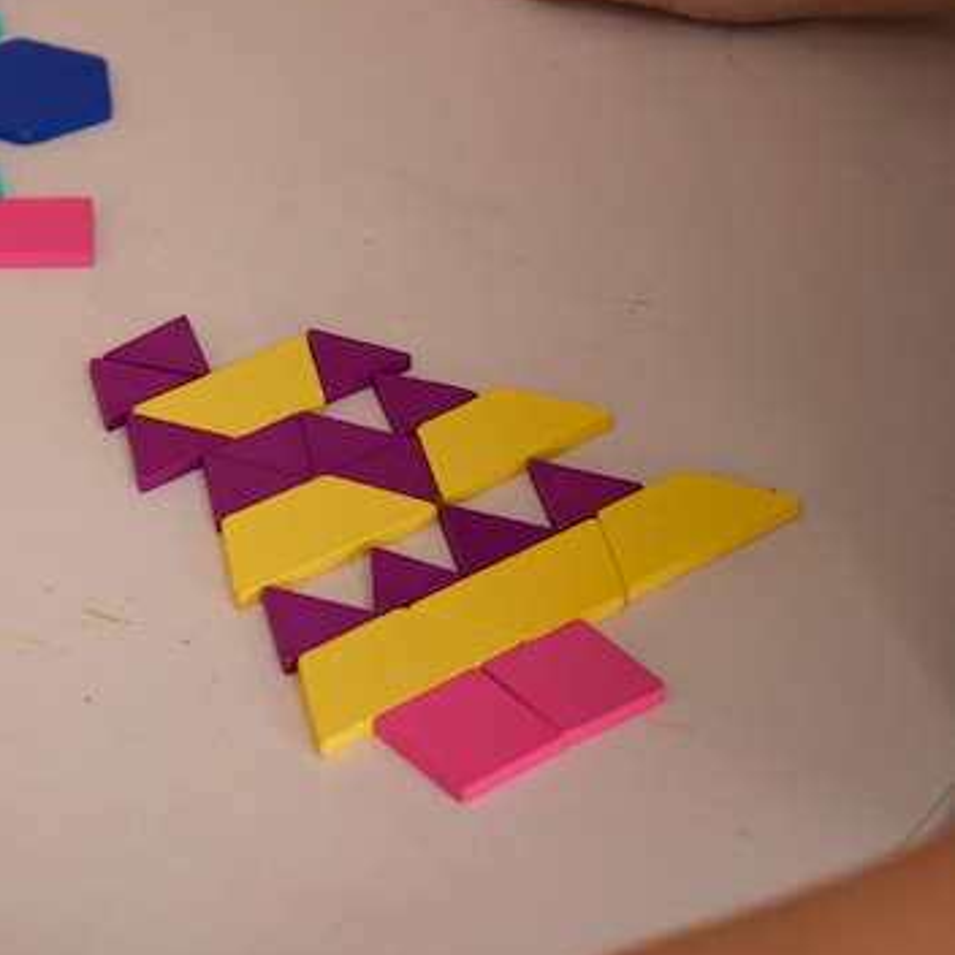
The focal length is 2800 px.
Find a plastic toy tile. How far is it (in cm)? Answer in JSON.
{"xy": [687, 524], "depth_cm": 62.8}
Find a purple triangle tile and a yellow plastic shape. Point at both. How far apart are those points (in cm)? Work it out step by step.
Purple triangle tile: at (576, 492), depth ≈ 63.9 cm
Yellow plastic shape: at (386, 671), depth ≈ 59.9 cm
Gap across the image ≈ 6.0 cm
Depth gap = 63.9 − 59.9 = 4.0 cm
Total distance = √(gap across the image² + depth gap²) = √(6.0² + 4.0²) = 7.2 cm
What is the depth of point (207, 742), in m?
0.590
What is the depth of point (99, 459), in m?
0.656
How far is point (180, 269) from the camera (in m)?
0.712
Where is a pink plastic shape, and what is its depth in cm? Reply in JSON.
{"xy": [579, 679], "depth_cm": 59.6}
